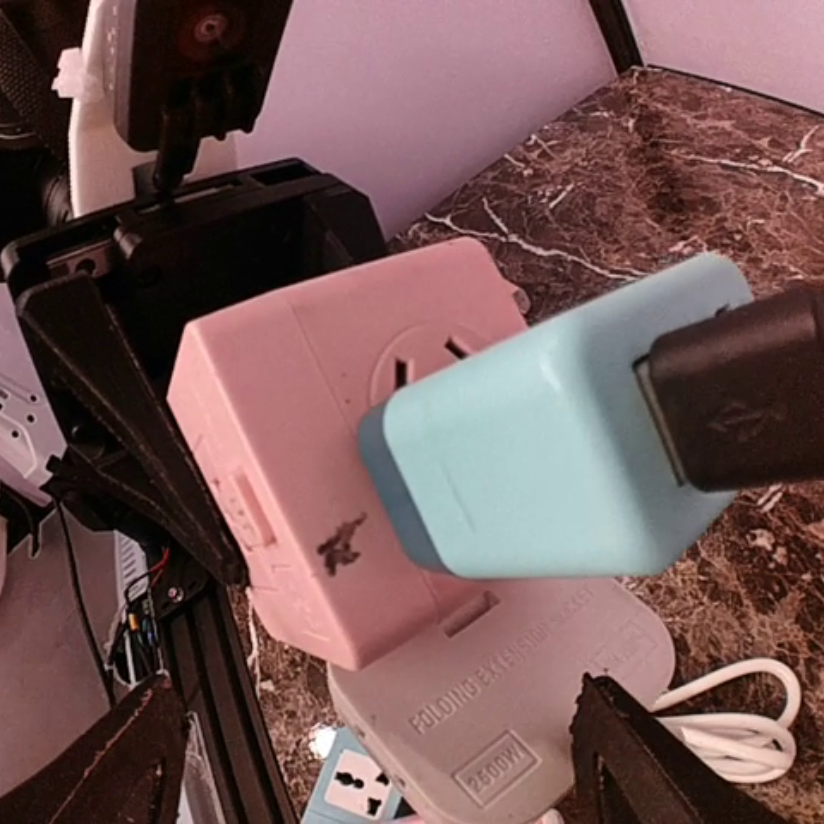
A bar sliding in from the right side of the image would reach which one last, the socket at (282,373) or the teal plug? the socket
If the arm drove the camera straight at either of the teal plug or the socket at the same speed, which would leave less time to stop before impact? the teal plug
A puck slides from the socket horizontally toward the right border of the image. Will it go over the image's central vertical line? yes
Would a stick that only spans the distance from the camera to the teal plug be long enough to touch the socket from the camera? no
